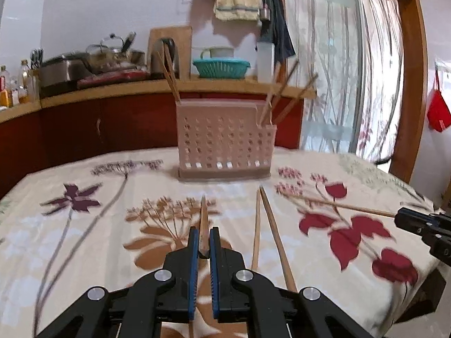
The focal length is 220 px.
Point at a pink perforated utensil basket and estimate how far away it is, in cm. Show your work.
Pixel: (222, 142)
Opposite edges: (177, 139), (274, 139)
Size in pixels = 274 - 177 = 97 px
True size ≈ 17.9 cm
Distance from the camera = focal length · true size / size in pixels = 220 · 17.9 / 97 = 40.6 cm
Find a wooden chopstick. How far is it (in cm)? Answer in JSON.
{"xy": [288, 277], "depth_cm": 19.9}
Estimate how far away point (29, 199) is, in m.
0.326
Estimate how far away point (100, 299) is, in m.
0.062
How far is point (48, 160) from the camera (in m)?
0.810
